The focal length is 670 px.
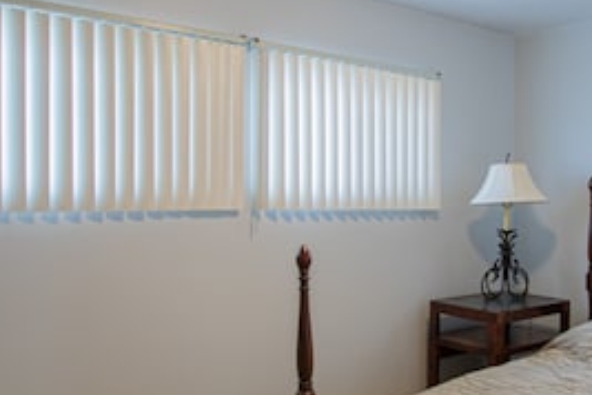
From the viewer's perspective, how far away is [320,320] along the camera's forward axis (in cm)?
350

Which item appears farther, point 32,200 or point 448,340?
point 448,340

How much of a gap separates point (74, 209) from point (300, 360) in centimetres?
111

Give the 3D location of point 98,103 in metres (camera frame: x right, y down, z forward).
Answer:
(-0.79, -0.39, 2.91)

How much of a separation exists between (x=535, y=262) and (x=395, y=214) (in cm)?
111

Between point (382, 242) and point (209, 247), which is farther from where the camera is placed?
point (382, 242)

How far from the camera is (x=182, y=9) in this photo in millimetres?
3119

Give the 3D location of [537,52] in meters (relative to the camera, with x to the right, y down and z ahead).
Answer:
(1.62, -0.97, 4.25)

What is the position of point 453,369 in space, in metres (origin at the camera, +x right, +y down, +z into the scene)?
(1.00, 1.08, 4.06)

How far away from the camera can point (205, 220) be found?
3177mm

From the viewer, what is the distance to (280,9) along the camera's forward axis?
3.40 meters

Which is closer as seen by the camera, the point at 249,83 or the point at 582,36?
the point at 249,83

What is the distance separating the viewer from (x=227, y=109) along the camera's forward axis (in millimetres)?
3215

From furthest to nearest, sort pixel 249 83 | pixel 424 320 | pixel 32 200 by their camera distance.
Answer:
pixel 424 320 > pixel 249 83 > pixel 32 200

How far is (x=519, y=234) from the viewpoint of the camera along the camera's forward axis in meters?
4.30

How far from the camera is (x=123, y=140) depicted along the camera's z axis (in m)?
2.96

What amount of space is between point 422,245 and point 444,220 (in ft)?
0.81

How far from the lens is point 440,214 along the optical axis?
402 cm

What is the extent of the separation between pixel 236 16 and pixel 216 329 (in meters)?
1.49

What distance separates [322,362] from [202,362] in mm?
669

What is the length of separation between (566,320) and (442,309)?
749 mm

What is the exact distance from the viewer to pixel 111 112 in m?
2.94

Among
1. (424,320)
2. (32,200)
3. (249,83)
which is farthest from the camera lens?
(424,320)
